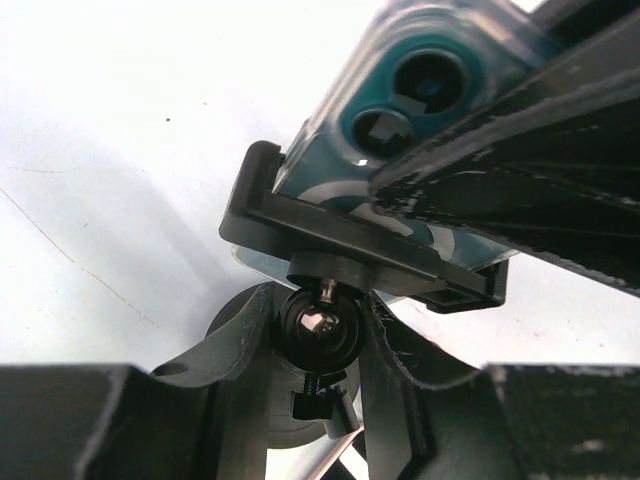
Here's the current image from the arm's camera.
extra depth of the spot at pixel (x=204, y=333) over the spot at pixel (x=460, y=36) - 8.0 inches
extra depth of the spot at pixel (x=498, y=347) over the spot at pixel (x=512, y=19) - 9.8 inches
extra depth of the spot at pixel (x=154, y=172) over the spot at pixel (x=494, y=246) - 7.0 inches
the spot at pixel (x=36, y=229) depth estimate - 10.8 inches
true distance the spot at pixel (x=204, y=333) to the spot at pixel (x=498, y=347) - 9.2 inches
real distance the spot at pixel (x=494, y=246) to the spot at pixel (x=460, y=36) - 2.8 inches
